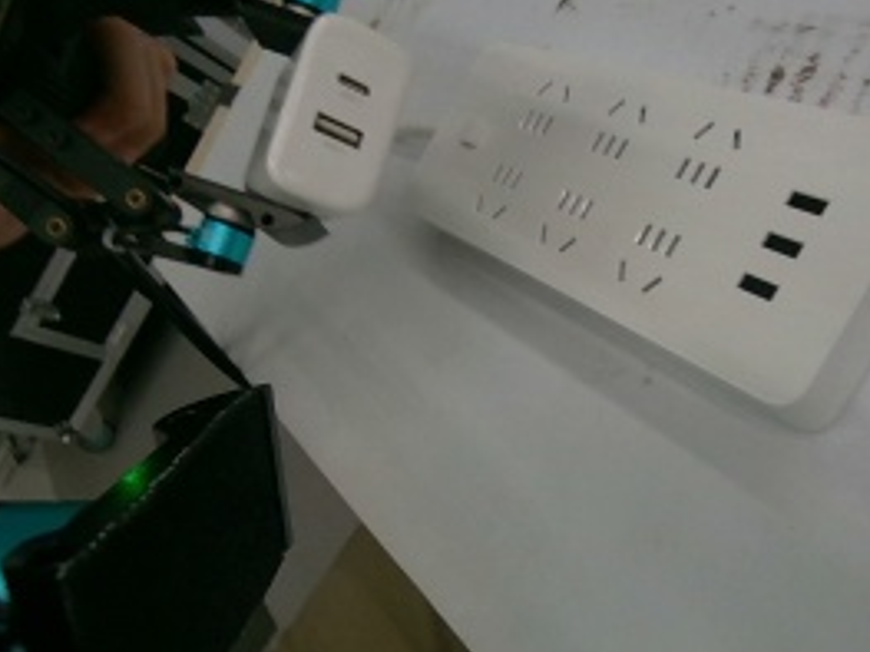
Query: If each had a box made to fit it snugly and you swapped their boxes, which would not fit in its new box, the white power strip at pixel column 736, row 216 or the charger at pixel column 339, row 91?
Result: the white power strip
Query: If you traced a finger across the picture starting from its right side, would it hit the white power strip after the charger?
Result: no
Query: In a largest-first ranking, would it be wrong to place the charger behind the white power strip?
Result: no
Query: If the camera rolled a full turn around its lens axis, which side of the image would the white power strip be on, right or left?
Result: right
